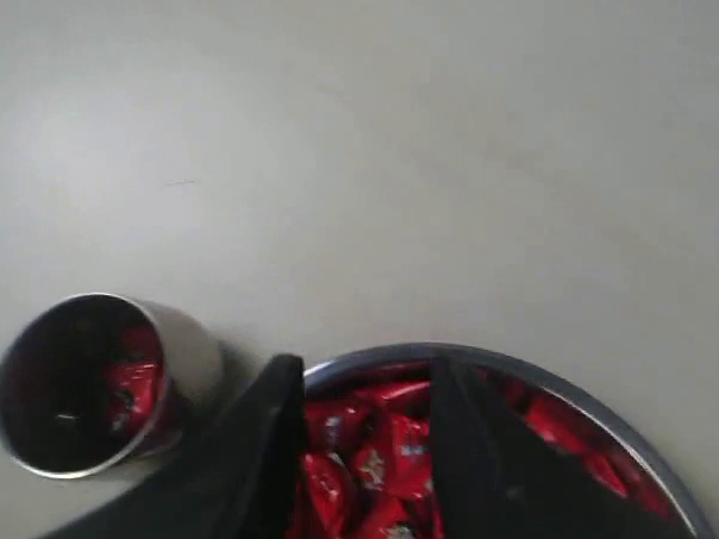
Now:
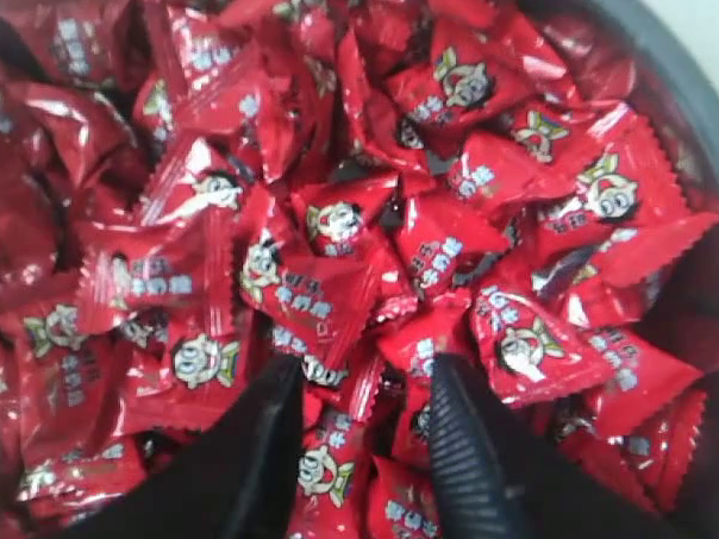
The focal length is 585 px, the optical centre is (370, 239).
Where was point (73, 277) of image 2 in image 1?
out of view
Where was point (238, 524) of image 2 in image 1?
on the gripper
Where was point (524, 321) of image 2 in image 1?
out of view
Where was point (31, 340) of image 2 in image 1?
out of view
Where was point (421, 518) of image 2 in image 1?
out of view
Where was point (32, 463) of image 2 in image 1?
out of view
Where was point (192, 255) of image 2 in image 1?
out of view
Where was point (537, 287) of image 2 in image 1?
out of view
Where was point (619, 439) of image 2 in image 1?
out of view
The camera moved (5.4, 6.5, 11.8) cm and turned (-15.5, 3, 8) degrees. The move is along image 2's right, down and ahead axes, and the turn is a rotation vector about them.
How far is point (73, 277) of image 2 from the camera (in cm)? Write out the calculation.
In image 1: out of view, so can't triangulate
Estimated depth ≈ 15.0 cm
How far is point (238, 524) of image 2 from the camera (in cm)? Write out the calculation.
In image 1: it moves with the camera, so can't triangulate
Estimated depth ≈ 6.3 cm
